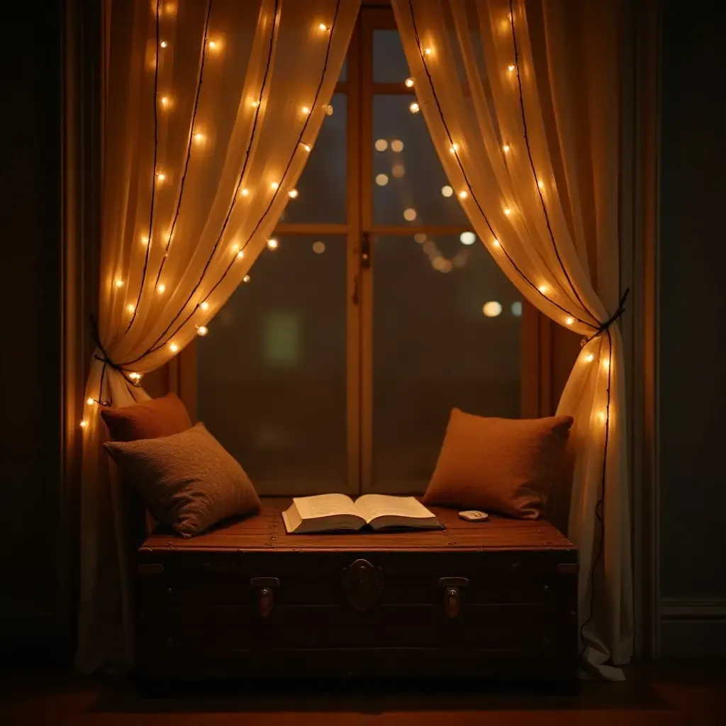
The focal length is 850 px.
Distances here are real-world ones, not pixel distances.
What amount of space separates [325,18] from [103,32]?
2.36ft

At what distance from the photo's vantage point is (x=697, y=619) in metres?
2.90

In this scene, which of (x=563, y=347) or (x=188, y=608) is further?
(x=563, y=347)

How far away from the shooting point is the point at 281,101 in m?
2.76

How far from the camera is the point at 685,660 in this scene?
283cm

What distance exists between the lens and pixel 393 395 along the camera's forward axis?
10.9ft

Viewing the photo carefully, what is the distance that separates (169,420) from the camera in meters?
2.78

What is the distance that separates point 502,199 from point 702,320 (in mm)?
821

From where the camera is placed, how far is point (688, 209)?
2.92 metres

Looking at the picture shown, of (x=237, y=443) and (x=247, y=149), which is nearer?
(x=247, y=149)

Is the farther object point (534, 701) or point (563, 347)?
point (563, 347)

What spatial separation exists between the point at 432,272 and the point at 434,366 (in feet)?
1.20

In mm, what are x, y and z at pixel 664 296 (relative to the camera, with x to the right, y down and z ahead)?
(1037, -228, 2926)

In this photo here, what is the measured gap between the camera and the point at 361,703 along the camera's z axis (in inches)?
96.0

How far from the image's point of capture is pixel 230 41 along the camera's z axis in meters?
2.80

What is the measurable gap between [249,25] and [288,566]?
176 cm

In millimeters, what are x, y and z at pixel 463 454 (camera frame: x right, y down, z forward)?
(338, 309, 2867)

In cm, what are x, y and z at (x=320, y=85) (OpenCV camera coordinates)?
(-14, -90, 276)

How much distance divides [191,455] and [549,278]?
4.22 feet

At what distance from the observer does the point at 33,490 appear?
9.52 feet

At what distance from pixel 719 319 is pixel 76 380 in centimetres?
219
